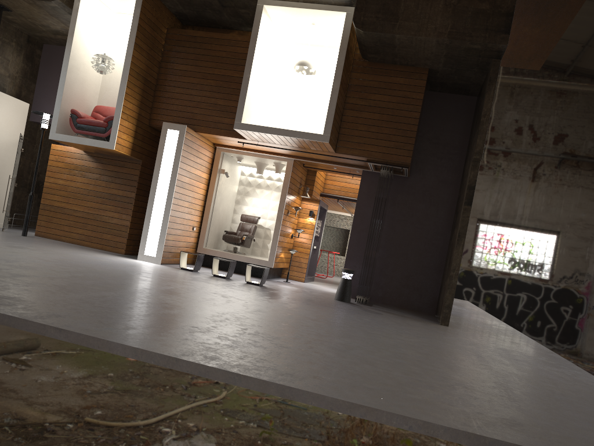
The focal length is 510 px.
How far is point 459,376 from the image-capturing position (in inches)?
203

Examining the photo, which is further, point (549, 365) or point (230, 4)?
point (230, 4)

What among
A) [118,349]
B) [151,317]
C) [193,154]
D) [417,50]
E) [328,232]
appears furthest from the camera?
[328,232]

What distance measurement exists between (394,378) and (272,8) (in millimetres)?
8632

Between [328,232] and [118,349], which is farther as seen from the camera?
[328,232]

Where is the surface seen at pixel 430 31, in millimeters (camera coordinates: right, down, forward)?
(2401, -3893, 9225)

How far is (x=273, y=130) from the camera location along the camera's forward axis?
10298 mm

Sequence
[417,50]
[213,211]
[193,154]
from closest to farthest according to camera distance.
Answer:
[417,50] → [193,154] → [213,211]

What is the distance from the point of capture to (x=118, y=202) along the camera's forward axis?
12.0 metres

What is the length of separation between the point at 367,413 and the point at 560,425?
5.43 feet

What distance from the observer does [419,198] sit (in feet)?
39.1

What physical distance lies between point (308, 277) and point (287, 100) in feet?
16.4

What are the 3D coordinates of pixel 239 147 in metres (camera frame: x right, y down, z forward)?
(-1.41, -2.48, 12.58)

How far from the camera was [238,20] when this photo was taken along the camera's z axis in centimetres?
1167

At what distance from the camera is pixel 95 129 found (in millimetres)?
11060

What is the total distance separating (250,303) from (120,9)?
8449mm

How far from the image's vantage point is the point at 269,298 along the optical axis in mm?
8822

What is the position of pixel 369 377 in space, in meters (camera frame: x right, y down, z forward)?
(0.62, 1.10, 4.39)

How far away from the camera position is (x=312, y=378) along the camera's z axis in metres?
3.99

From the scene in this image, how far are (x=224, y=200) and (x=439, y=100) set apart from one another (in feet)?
19.4

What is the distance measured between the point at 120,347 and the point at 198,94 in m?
8.88

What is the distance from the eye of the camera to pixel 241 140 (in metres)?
11.7

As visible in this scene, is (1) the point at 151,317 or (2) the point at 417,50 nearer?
(1) the point at 151,317
